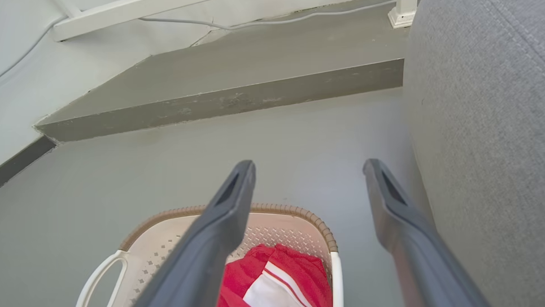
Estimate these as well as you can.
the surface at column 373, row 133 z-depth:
506 mm
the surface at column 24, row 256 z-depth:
589 mm
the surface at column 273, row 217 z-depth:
337 mm
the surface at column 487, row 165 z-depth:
166 mm
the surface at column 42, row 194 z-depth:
693 mm
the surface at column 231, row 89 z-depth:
611 mm
